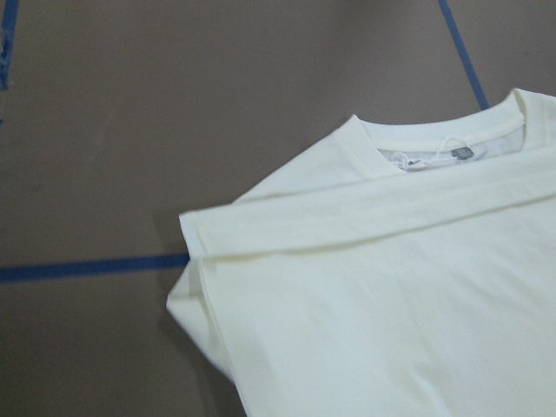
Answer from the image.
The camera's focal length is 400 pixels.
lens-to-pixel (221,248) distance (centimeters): 26.4
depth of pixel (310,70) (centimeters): 34.8
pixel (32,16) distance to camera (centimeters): 32.4
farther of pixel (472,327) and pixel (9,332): pixel (472,327)
